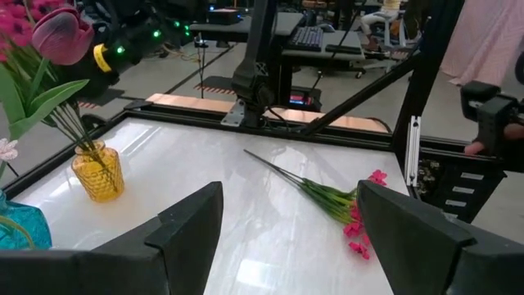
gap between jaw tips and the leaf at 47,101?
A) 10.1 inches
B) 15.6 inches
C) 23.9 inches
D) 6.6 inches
A) 10.1 inches
